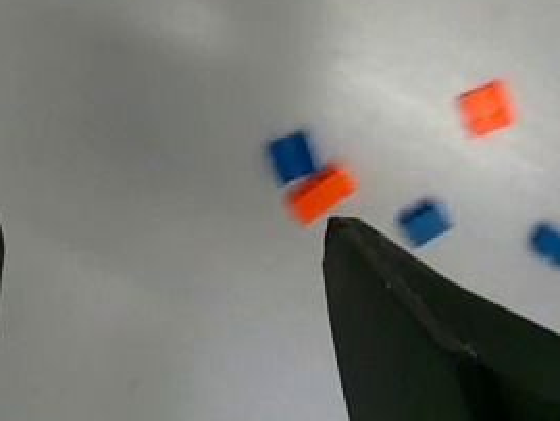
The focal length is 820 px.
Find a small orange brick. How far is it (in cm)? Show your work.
Pixel: (486, 105)
Endpoints: (463, 118), (511, 100)
Size in pixels = sqrt((511 - 463)**2 + (118 - 100)**2) = 51 px
Actual size ~ 1.8 cm
Distance from the camera = focal length * actual size / size in pixels = 820 * 1.8 / 51 = 28.9 cm
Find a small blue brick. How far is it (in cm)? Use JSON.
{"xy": [550, 240], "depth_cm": 29.5}
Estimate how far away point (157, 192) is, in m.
0.310
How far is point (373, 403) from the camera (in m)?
0.117
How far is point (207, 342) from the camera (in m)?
0.316
